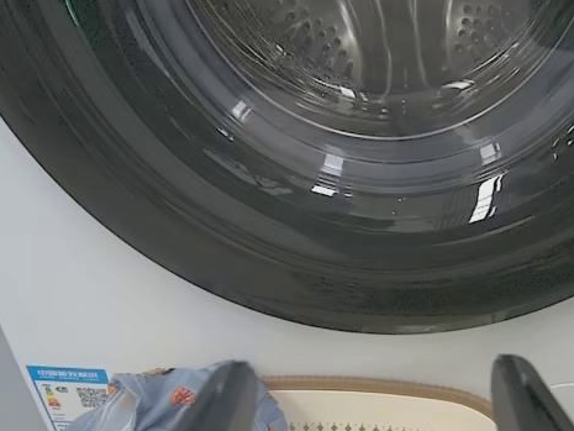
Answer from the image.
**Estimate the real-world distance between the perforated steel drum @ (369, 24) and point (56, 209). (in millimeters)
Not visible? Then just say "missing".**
About 243 mm

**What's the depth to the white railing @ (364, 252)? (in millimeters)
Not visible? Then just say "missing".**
missing

